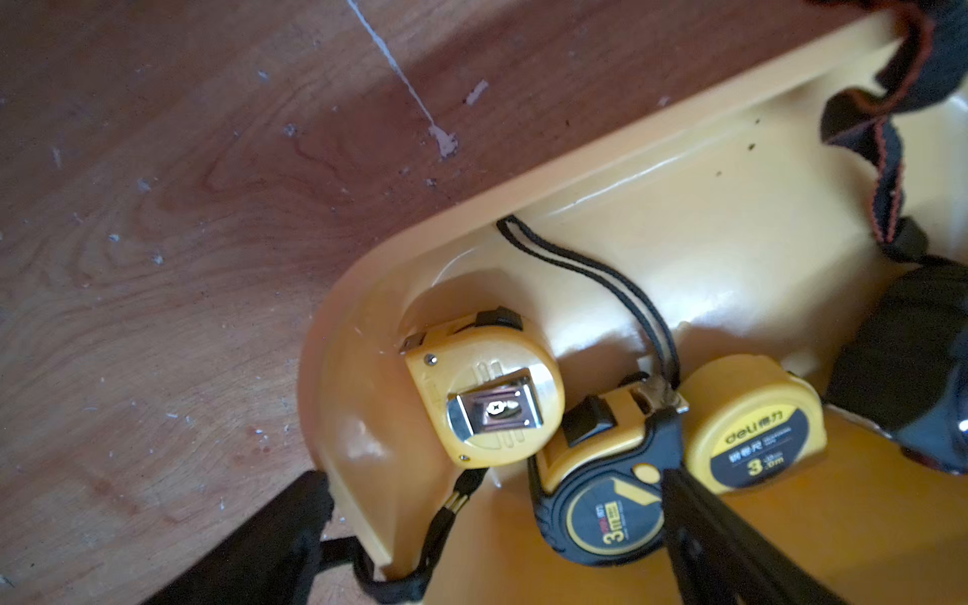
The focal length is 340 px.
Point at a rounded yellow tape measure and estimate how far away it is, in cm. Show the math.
Pixel: (754, 419)
Opposite edges: (735, 355), (763, 480)
Span in pixels = sqrt((763 - 735)**2 + (480 - 355)**2) = 128 px
Physical span ~ 4.9 cm
Distance from the camera = focal length * physical span / span in pixels = 340 * 4.9 / 128 = 13.0 cm
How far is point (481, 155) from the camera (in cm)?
12.9
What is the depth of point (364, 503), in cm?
9.7
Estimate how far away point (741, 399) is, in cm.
12.4
